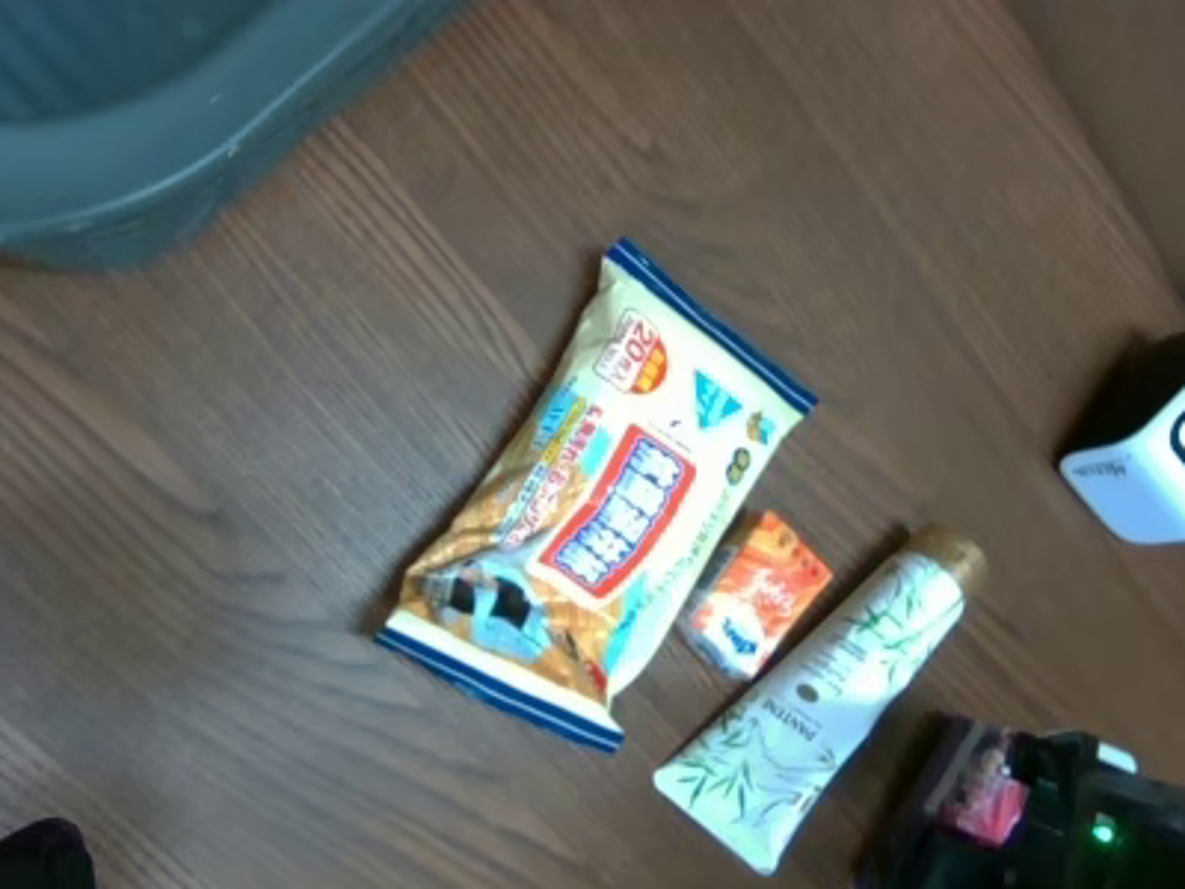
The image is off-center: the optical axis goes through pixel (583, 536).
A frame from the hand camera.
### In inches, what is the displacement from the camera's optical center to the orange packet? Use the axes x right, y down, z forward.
(3.7, 0.9, 19.6)

